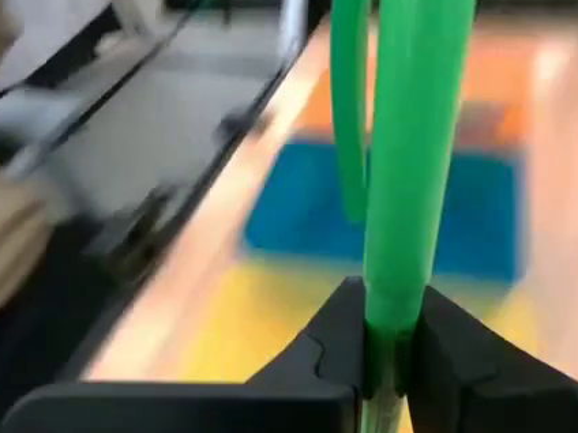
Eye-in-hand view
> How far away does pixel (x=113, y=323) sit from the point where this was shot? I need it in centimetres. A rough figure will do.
36 cm
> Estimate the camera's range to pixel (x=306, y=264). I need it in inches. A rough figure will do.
14 in
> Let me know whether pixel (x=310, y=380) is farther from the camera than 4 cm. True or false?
true
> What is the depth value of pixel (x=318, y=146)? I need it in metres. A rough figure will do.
0.35 m
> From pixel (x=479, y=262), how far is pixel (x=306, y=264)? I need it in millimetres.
133 mm
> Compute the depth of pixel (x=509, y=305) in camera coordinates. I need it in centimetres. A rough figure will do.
29 cm
